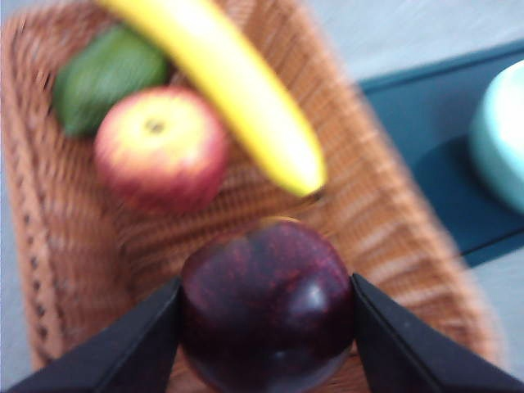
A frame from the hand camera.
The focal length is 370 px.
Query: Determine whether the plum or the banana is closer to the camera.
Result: plum
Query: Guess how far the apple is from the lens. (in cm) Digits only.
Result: 18.2
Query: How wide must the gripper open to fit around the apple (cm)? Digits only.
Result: 6.8
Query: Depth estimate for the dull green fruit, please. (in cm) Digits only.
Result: 21.4
